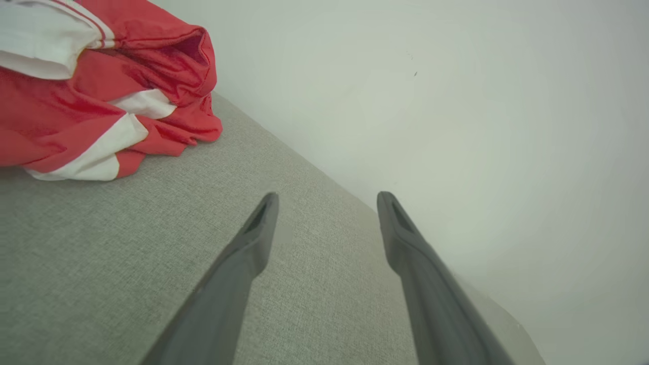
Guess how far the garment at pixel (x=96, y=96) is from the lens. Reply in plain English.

Depth: 193 mm.

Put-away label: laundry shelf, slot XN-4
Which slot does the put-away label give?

XN-4

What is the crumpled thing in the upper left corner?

A piece of clothing or fabric

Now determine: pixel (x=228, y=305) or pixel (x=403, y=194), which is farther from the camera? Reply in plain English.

I'd go with pixel (x=403, y=194).

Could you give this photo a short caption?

Crumpled cloth near an open gripper

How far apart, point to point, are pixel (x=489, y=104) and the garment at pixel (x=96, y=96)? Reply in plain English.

My estimate is 656 mm.

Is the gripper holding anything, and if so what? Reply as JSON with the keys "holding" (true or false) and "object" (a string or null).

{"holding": false, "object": null}

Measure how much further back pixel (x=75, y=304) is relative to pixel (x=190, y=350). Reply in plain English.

by 81 mm

